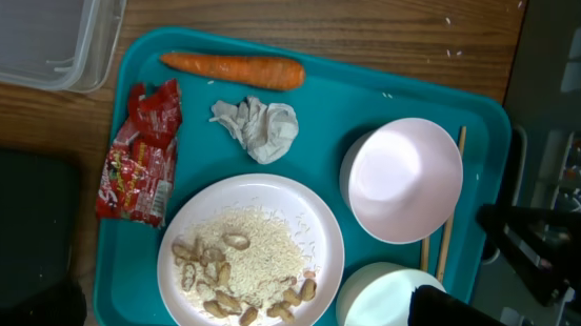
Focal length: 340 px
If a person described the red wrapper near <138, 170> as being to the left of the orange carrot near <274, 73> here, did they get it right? yes
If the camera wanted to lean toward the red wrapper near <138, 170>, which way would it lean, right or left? left
